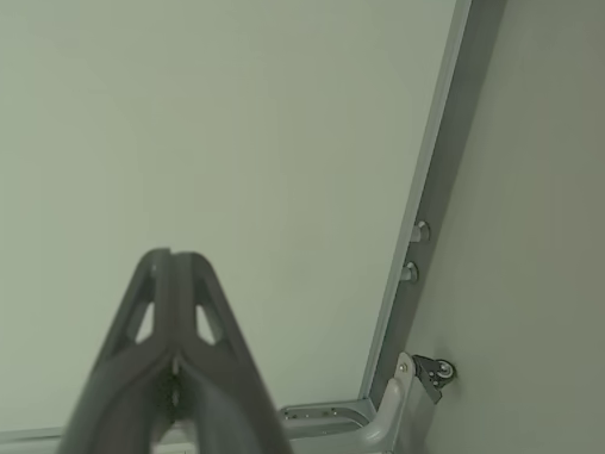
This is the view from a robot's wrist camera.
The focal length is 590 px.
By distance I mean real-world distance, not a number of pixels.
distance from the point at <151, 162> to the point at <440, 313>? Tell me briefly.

Best guess: 544 mm.

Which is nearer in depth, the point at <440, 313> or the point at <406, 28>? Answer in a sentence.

The point at <406, 28> is nearer.

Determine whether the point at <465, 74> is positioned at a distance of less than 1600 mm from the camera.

Yes

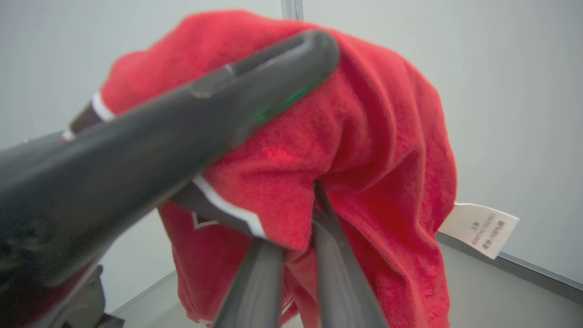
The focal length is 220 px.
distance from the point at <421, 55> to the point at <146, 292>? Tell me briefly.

Best guess: 1055 mm.

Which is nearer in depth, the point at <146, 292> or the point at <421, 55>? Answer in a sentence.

The point at <421, 55> is nearer.

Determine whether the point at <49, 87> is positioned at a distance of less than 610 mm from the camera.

Yes

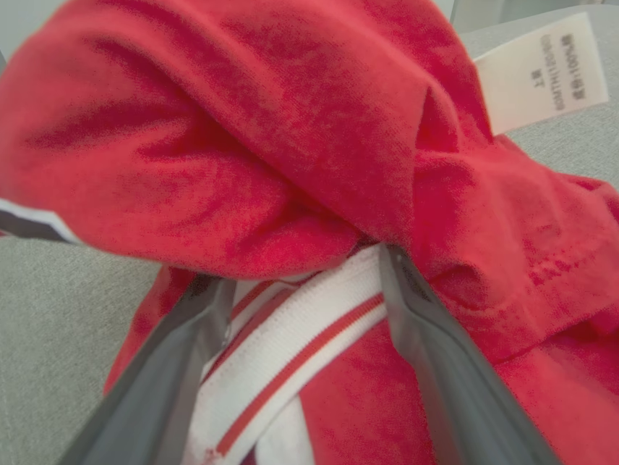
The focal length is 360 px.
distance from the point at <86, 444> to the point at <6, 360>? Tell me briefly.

Best guess: 191 mm.

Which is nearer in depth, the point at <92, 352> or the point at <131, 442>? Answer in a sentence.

The point at <131, 442> is nearer.

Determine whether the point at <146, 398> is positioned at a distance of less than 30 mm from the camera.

No

